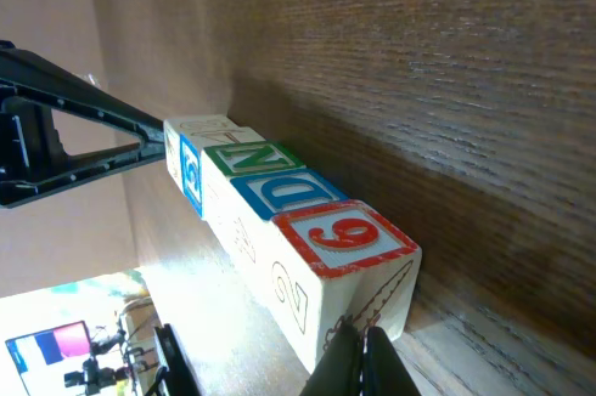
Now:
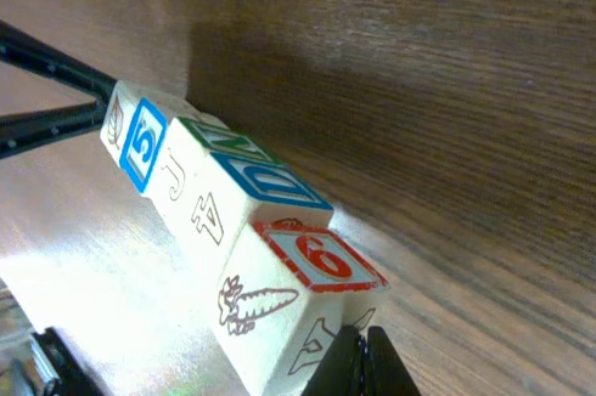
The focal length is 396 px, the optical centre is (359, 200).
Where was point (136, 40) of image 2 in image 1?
[200, 84]
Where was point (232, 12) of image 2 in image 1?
[248, 53]
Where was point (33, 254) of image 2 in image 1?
[158, 263]
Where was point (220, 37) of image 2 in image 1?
[243, 74]
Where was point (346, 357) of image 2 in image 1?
on the gripper
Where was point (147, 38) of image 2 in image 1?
[206, 81]
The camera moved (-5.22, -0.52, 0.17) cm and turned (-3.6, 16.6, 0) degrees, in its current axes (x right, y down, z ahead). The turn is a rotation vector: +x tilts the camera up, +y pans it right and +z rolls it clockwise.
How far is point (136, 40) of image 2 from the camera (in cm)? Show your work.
In image 1: (200, 84)
Lens distortion: small
Corrected for the turn = (200, 84) rotated by (3.6, -16.6, 0) degrees = (38, 31)
Parallax in x = 38 - 136 = -98 px
Pixels from centre = 38 - 359 = -321 px
Depth = (focal length * move right - pixels from centre * move ahead) / parallax = (396 * (-5.22) - (-321) * 0.17) / (-98) = (-2067.12 - (-54.57)) / (-98) = -2012.55 / (-98) = 20.5 cm
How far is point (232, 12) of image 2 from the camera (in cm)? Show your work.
In image 1: (248, 53)
Lens distortion: small
Corrected for the turn = (248, 53) rotated by (3.6, -16.6, 0) degrees = (103, 1)
Parallax in x = 103 - 232 = -129 px
Pixels from centre = 103 - 359 = -256 px
Depth = (focal length * move right - pixels from centre * move ahead) / parallax = (396 * (-5.22) - (-256) * 0.17) / (-129) = (-2067.12 - (-43.52)) / (-129) = -2023.6 / (-129) = 15.7 cm
